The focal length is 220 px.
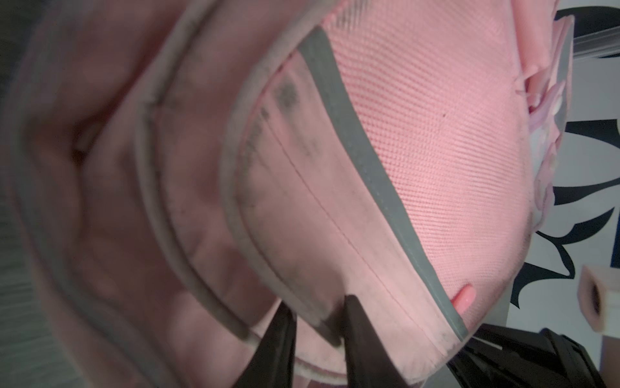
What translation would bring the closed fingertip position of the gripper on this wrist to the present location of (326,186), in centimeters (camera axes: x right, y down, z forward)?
(0.5, -5.1, -1.2)

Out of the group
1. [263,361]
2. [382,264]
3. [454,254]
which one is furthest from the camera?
[454,254]

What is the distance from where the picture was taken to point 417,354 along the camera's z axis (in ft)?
0.430

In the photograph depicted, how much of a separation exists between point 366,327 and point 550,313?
72.9cm

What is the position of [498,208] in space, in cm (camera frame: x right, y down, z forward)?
(12.0, 1.3, 14.3)

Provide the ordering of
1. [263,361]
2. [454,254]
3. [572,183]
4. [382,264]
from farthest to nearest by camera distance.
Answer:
[572,183] > [454,254] > [382,264] > [263,361]

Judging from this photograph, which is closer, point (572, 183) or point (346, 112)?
point (346, 112)

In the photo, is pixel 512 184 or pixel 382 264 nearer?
pixel 382 264

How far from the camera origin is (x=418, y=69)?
0.279 ft

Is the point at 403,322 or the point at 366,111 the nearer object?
the point at 366,111

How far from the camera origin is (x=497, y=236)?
15.5 cm

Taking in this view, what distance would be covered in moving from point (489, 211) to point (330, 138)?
12.6 centimetres

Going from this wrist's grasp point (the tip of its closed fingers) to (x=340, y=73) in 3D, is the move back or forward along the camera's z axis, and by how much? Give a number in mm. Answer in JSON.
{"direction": "back", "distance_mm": 24}

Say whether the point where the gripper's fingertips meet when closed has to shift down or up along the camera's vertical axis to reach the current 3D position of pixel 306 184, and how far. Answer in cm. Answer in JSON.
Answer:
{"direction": "up", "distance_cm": 5.2}

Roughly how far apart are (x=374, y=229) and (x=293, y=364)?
2.22 inches

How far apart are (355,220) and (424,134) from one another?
0.047 m

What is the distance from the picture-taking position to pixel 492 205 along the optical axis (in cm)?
13.8

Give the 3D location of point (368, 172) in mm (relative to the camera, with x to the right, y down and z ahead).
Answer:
(21, -5, 87)

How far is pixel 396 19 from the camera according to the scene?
2.92 inches

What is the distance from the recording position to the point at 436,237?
0.117m

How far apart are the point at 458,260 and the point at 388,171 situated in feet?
0.286

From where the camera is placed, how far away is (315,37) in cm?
6.3

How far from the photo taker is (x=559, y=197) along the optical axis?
0.501 meters

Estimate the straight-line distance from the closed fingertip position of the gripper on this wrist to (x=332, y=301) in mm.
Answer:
12

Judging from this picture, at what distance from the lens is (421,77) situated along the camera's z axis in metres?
0.087

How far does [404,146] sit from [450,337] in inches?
5.42

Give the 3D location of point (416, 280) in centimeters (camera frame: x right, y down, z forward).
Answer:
(5.3, 4.6, 11.4)
